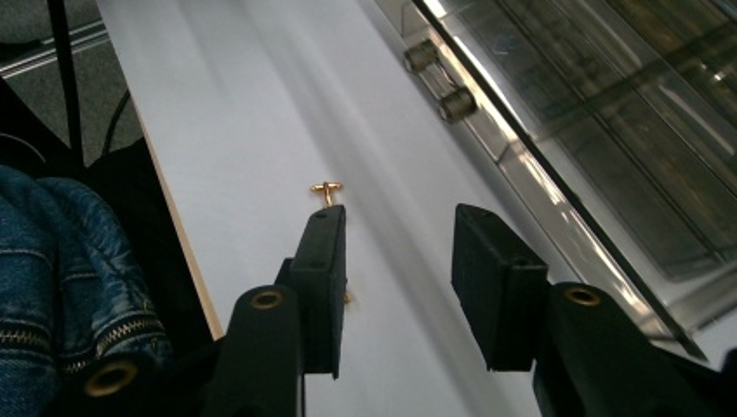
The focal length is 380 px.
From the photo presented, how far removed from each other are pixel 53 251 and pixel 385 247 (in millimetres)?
199

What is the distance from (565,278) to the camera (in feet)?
0.65

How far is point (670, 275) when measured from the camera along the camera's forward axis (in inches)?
7.48

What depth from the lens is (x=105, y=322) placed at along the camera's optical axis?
20.9cm

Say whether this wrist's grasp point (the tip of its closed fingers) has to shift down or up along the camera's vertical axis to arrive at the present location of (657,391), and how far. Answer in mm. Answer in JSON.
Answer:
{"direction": "down", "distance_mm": 17}

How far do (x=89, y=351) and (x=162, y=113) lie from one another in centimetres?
14.8

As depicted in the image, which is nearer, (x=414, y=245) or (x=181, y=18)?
(x=414, y=245)

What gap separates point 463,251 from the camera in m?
0.09

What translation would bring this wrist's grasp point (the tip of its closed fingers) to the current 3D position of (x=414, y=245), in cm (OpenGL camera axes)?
(1.6, -1.4, -9.3)

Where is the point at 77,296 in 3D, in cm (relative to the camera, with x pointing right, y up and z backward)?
(-17.3, -5.3, -22.4)

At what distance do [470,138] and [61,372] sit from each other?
0.874 ft

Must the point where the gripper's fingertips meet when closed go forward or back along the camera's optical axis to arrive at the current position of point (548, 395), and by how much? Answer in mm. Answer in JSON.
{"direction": "back", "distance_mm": 46}

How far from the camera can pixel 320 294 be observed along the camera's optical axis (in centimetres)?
7.3

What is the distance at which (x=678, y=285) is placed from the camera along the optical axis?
0.19 m

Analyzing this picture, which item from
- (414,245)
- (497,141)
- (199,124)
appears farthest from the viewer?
(199,124)

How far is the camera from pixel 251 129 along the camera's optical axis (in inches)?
9.08

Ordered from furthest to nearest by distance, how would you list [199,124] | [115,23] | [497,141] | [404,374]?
1. [115,23]
2. [199,124]
3. [404,374]
4. [497,141]

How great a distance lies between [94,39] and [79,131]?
0.93 m

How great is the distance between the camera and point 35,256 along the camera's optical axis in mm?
208

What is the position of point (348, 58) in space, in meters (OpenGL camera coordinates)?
(-0.013, 0.098, -0.246)

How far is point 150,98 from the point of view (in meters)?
0.24

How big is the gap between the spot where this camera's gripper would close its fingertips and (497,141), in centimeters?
5.4

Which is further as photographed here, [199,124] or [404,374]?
[199,124]

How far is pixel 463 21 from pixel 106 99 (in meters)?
1.12

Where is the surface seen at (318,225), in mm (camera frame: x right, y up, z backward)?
(-12, -4, -93)

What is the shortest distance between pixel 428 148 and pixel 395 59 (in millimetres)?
67

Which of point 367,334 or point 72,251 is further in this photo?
point 72,251
